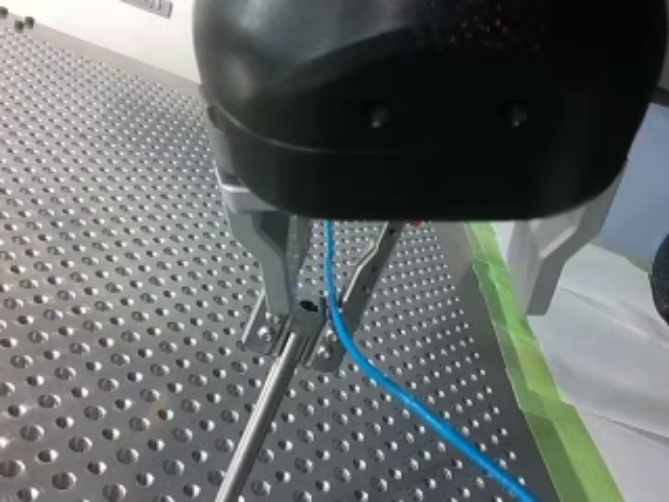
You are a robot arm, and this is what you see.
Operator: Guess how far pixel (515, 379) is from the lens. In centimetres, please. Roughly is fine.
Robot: It's about 46 cm away.
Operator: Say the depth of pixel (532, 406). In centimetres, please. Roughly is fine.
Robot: Approximately 43 cm.
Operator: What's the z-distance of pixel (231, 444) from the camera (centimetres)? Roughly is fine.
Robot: I'd estimate 31 cm.
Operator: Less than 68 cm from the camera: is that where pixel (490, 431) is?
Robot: yes
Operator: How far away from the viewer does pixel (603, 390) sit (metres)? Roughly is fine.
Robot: 0.50 m.
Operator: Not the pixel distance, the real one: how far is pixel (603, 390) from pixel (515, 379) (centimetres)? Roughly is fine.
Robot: Roughly 10 cm.
